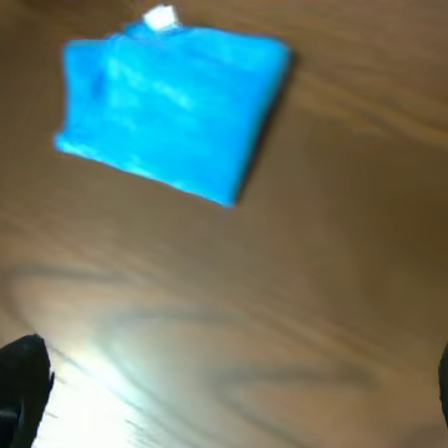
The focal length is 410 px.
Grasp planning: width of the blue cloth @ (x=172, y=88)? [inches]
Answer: around 6.6 in
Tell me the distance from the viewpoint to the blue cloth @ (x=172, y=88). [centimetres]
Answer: around 30.6 cm
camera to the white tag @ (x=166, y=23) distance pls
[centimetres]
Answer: around 33.1 cm
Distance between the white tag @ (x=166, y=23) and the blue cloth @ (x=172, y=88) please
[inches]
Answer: around 2.7 in
